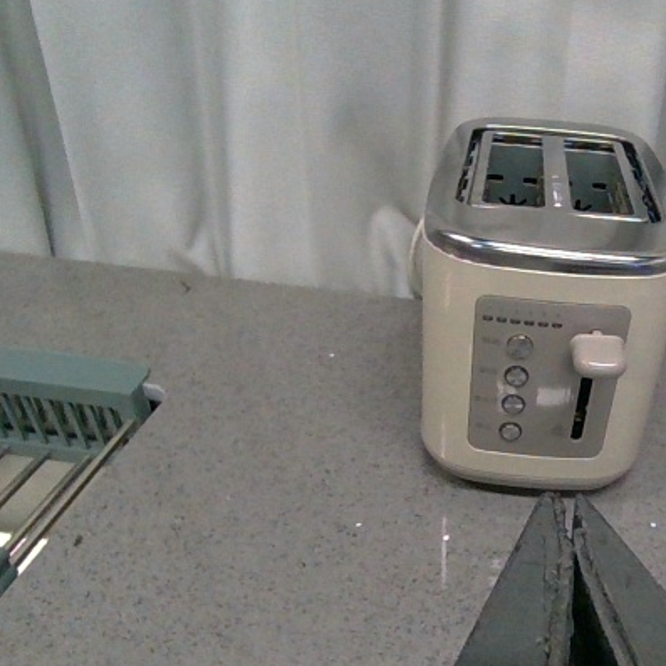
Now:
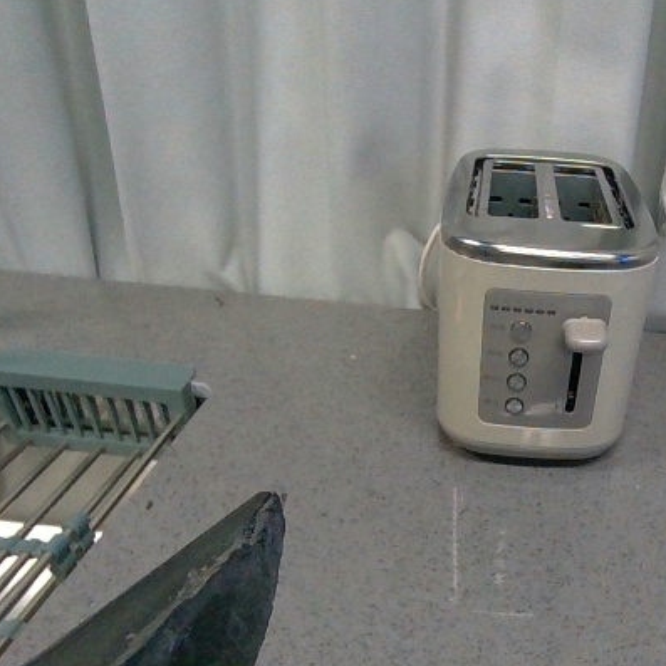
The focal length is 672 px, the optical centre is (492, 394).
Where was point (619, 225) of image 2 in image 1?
[643, 217]
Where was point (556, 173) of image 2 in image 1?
[567, 148]
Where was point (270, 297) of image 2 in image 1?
[243, 282]
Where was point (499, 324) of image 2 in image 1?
[493, 337]
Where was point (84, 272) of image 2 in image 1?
[36, 249]
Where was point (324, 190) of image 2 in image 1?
[302, 162]
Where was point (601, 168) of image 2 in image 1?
[620, 143]
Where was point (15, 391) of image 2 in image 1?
out of view
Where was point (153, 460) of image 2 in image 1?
[101, 469]
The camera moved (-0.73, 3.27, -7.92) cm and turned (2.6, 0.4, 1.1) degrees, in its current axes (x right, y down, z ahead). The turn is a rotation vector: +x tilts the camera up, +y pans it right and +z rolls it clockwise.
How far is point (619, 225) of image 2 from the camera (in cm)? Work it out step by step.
In image 1: (643, 217)
Lens distortion: small
With the camera's turn undone = (643, 217) rotated by (-2.6, -0.4, -1.1) degrees = (633, 247)
Shift in y = 247 - 225 = 22 px
Pixels from centre = 247 - 394 = -147 px
Depth = (focal length * move down - pixels from centre * move ahead) / shift = (672 * 3.27 - (-147) * (-7.92)) / 22 = (2197.44 - 1164.24) / 22 = 1033.2 / 22 = 47.0 cm
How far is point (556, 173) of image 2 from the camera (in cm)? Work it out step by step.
In image 1: (567, 148)
Lens distortion: small
With the camera's turn undone = (567, 148) rotated by (-2.6, -0.4, -1.1) degrees = (557, 181)
Shift in y = 181 - 173 = 8 px, too small to triangulate
Estimated depth: about 58.3 cm
